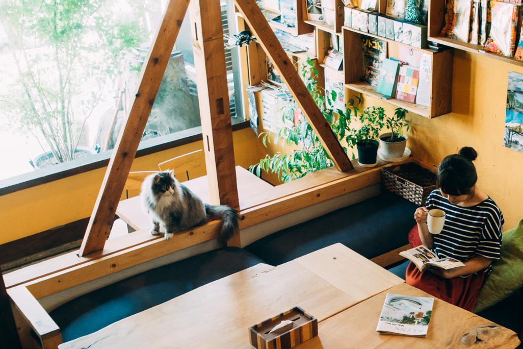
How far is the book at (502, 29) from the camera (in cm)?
306.1
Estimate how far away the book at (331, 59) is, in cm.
433.6
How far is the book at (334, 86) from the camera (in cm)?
445.7
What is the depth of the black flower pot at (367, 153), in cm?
406.6
